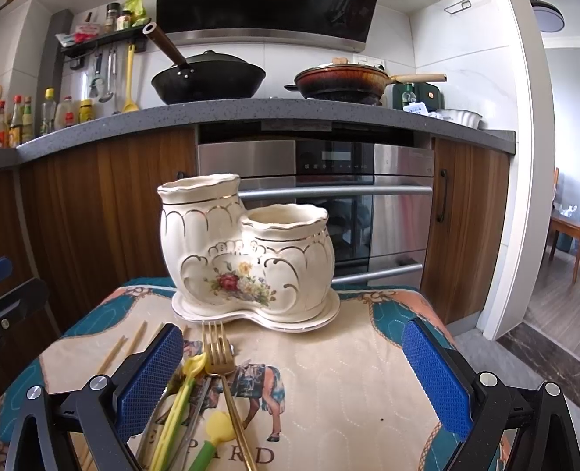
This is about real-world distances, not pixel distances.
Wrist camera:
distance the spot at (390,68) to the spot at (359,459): 57.0 inches
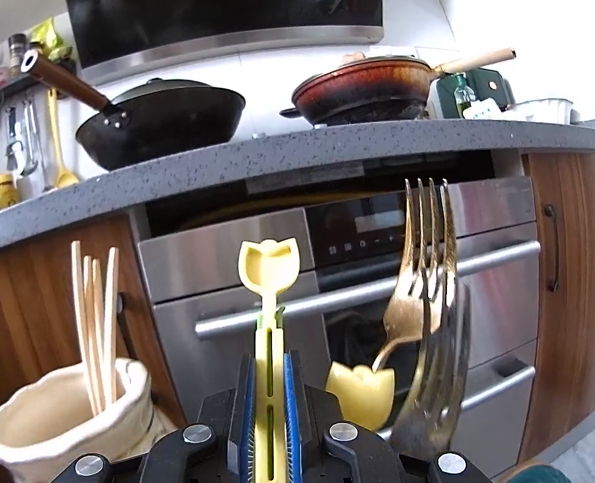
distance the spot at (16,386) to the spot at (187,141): 20.1 inches
